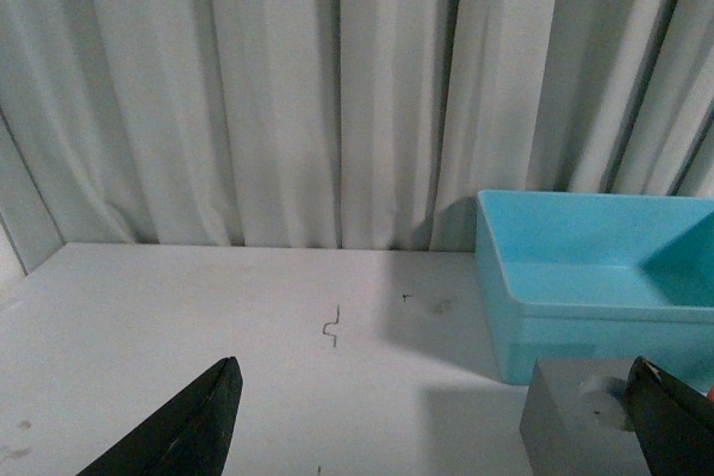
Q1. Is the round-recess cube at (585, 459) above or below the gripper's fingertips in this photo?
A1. Below.

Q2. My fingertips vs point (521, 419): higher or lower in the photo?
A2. Higher.

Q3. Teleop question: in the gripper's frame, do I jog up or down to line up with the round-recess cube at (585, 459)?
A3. Down.

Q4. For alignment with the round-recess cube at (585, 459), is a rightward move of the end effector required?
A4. Yes.

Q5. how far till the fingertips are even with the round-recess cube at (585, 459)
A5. 11.0 centimetres.

